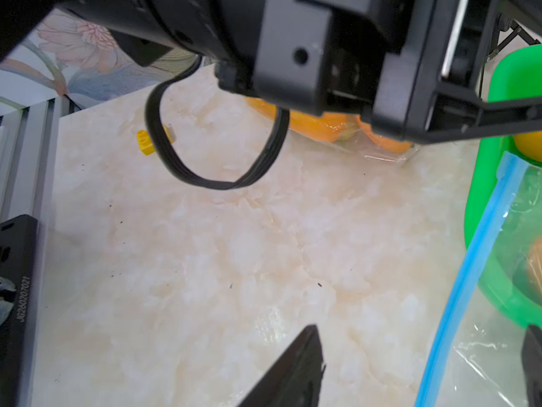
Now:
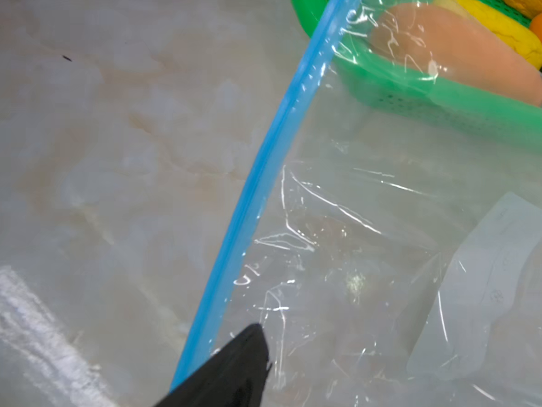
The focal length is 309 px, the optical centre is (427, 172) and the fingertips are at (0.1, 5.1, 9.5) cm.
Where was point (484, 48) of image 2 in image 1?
out of view
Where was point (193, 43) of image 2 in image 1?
[389, 265]
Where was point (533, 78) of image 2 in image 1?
out of view
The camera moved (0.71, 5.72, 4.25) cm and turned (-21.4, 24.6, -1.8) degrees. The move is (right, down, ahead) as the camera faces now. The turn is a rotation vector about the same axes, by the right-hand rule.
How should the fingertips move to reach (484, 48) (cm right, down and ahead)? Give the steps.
In image 1: out of view, so can't triangulate
Depth ~ 20.8 cm
Right of the camera ~ 3.9 cm
Down from the camera ~ -7.7 cm
From the fingertips = (right, down, depth) - fingertips = (3.9, -7.7, 20.8) - (0.1, 5.1, 9.5) = (3.8, -12.8, 11.3) cm
Between the fingers? no
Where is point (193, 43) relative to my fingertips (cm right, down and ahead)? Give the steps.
In image 1: (389, 265)
Lens distortion: small, but non-square pixels can throw off triangulation
Depth ~ 21.6 cm
Right of the camera ~ -16.4 cm
Down from the camera ~ -8.4 cm
From the fingertips = (right, down, depth) - fingertips = (-16.4, -8.4, 21.6) - (0.1, 5.1, 9.5) = (-16.5, -13.5, 12.1) cm
Between the fingers? no
